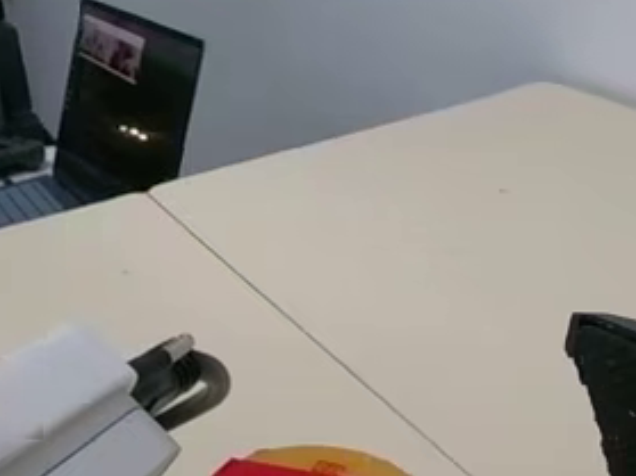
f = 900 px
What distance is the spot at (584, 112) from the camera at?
29.5 in

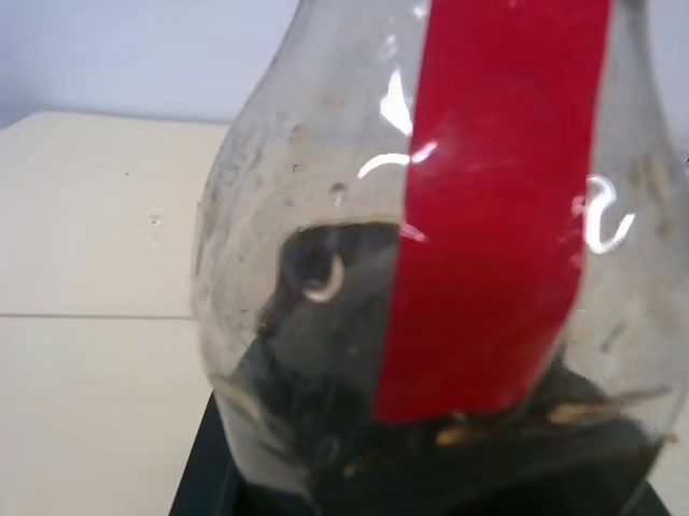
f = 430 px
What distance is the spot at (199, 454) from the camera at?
2.6 in

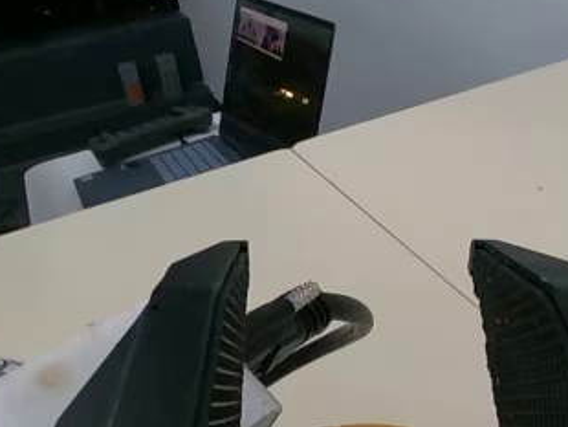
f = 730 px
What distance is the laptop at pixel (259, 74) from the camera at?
38.9 in

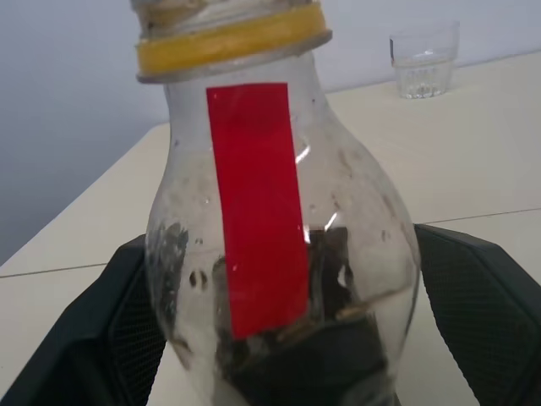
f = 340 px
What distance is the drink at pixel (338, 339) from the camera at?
2.8 in

